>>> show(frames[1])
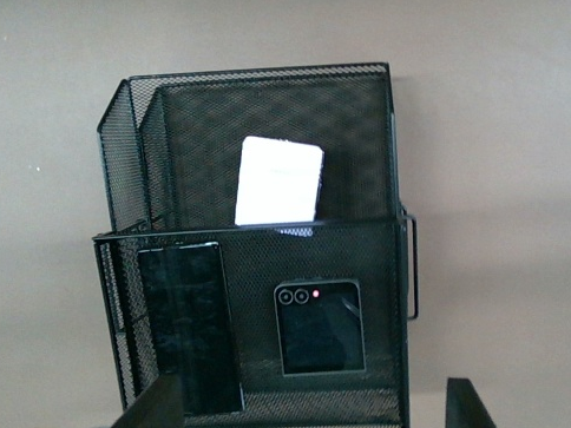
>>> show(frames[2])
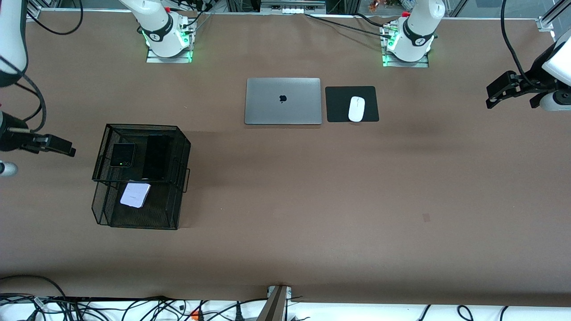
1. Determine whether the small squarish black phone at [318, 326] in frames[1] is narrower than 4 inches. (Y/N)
Y
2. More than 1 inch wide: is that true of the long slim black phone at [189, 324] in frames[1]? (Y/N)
Y
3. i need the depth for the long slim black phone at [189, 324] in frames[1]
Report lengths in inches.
15.4 inches
